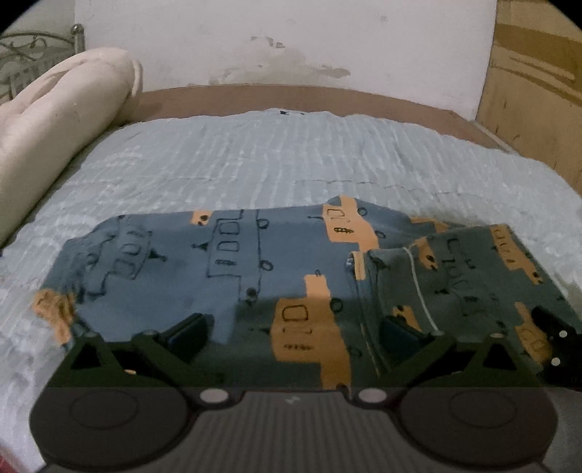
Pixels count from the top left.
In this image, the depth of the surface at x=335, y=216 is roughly 24.2 cm.
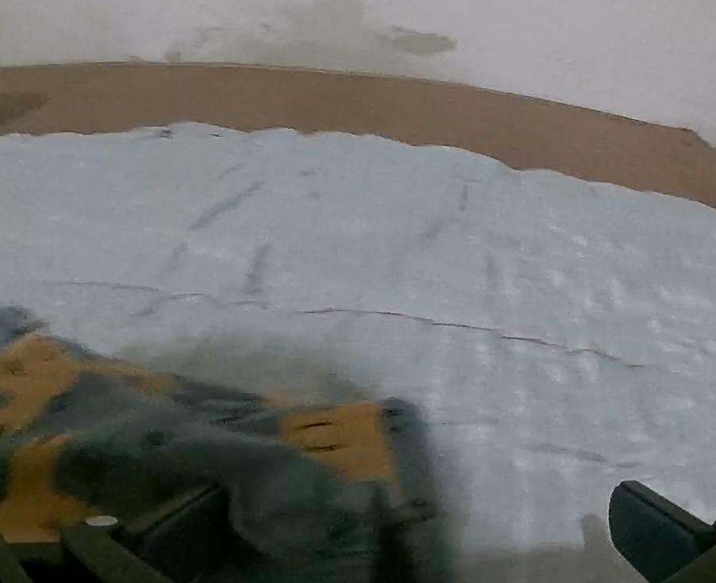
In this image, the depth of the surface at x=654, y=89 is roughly 113.8 cm.
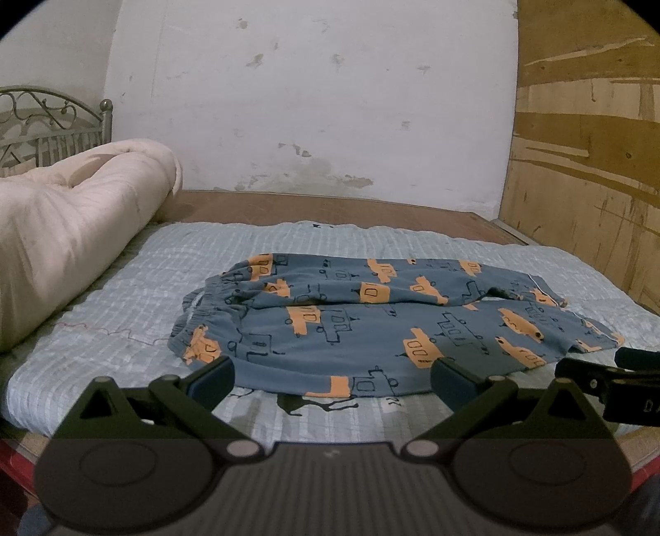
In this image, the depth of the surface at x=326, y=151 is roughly 140.2 cm.
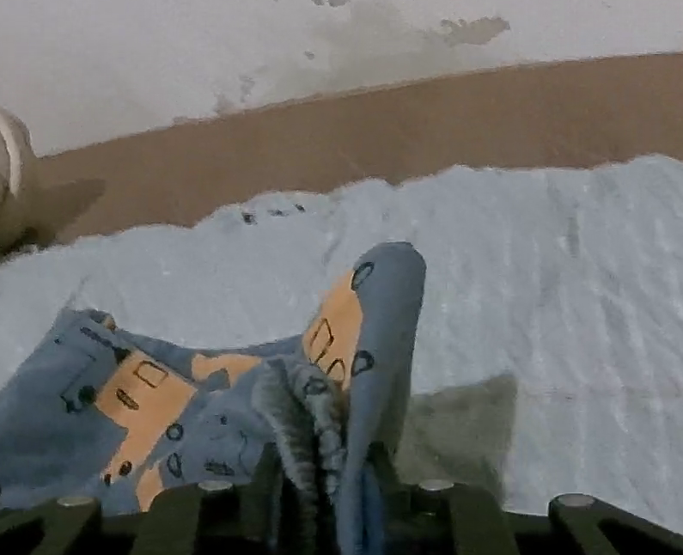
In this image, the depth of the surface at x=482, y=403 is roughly 31.6 cm.
